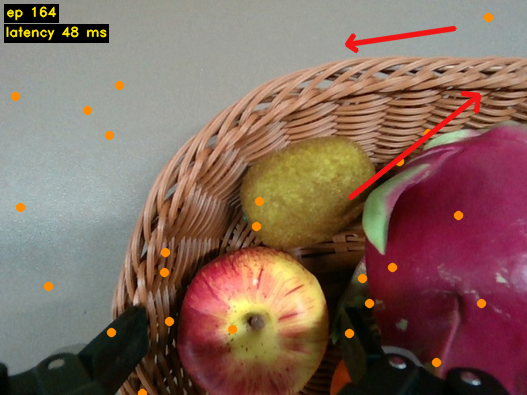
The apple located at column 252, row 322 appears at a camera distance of 5.7in.
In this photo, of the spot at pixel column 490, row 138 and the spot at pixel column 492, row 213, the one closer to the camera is the spot at pixel column 492, row 213.
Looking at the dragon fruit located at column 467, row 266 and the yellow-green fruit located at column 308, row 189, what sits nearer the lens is the dragon fruit.
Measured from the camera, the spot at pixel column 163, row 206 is 5.6in away.
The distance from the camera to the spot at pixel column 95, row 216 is 8.1in.
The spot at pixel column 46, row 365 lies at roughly 4.1in from the camera.
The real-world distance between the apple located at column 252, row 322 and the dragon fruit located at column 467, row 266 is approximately 3.5in.
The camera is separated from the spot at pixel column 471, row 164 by 5.1in.
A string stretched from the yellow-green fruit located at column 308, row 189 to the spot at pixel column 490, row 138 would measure 3.1in.
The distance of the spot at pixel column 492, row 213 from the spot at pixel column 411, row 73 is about 3.1in.
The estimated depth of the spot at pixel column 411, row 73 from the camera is 6.2in.
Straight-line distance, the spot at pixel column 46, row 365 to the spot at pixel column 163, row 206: 2.7in.
